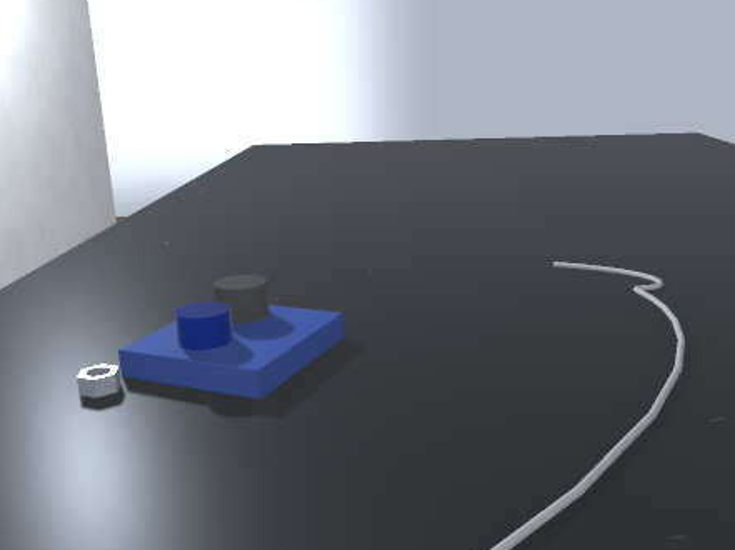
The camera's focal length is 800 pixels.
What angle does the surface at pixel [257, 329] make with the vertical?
88°
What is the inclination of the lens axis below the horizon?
16°
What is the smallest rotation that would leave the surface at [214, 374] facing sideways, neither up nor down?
1°
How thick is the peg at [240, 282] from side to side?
3 centimetres
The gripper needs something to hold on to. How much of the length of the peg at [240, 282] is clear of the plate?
2 centimetres
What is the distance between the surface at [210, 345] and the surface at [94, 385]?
6 centimetres
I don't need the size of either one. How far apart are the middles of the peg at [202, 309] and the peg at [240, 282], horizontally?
5 centimetres
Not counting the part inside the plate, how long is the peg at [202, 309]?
2 centimetres
